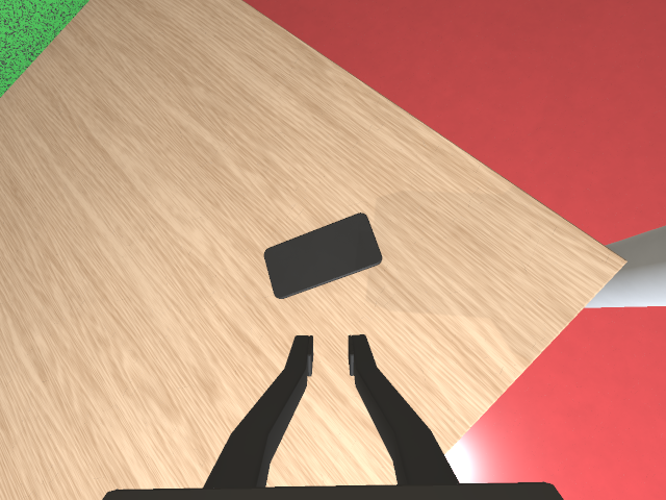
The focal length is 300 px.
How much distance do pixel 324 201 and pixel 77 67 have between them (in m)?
0.55

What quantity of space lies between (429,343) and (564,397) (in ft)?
3.35

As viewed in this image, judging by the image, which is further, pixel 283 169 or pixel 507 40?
pixel 507 40

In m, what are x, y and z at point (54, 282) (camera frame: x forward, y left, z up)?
(0.466, 0.428, -0.050)

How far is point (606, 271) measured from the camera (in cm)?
31.0

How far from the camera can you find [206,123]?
46.2cm

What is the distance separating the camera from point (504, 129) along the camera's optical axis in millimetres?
1225

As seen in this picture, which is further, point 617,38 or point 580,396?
point 617,38

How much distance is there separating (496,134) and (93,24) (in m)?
1.29

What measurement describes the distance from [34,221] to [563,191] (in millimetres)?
1501

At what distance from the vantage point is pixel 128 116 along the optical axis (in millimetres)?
501

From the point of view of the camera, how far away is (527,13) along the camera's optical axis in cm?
130.0

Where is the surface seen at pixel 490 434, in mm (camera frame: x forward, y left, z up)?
(1033, -536, -628)

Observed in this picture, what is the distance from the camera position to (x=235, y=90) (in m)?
0.46

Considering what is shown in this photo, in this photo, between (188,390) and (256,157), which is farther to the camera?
(256,157)

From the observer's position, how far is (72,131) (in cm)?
52.3

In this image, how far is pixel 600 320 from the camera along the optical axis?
102.8cm
